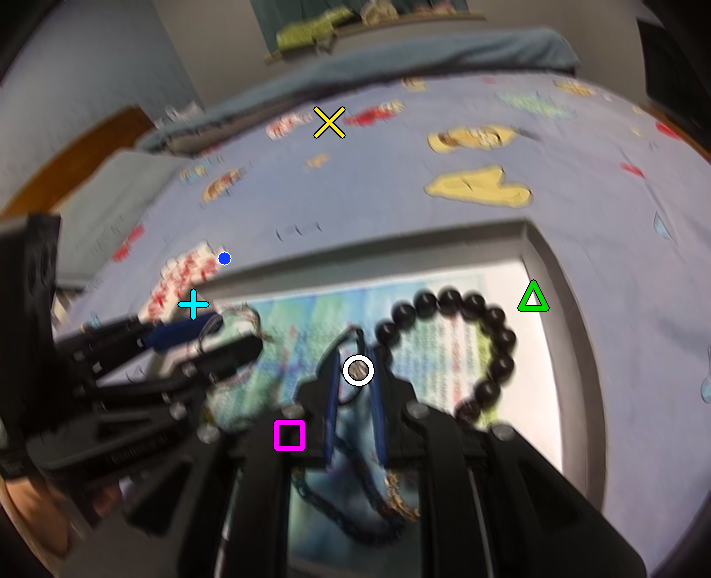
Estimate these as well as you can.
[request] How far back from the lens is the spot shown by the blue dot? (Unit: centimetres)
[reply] 30.1
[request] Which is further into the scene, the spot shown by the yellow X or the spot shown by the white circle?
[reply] spot shown by the yellow X
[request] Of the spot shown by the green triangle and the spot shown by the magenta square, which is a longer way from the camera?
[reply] spot shown by the green triangle
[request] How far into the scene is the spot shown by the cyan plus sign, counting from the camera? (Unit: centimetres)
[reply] 24.0
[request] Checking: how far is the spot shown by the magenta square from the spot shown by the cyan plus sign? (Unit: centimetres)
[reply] 22.3
